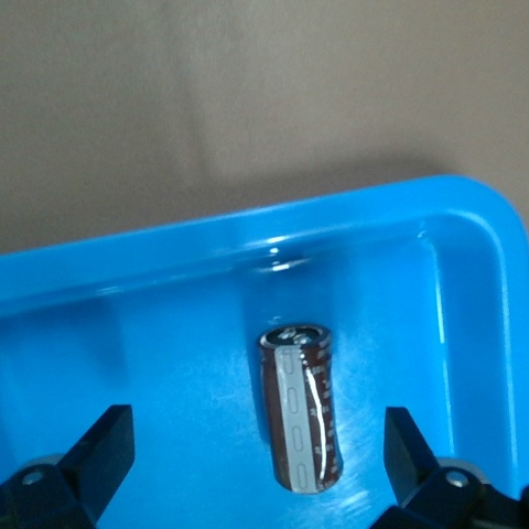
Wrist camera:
Horizontal and vertical move so the jaws point at the electrolytic capacitor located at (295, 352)? In m, please. Answer in a sentence.

Move the gripper 0.014 meters right and 0.033 meters up.

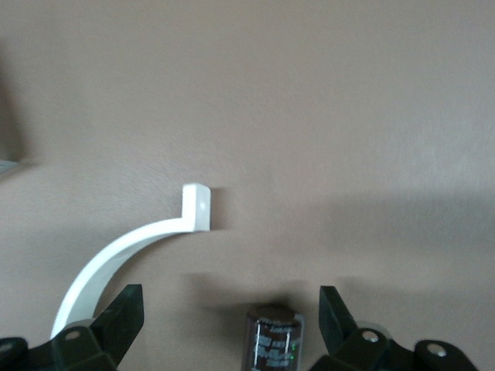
Horizontal and vertical move so the jaws point at the white curved bracket located at (78, 305)? In m, please. Answer in a sentence.

Move the gripper 0.088 meters left and 0.005 meters down.

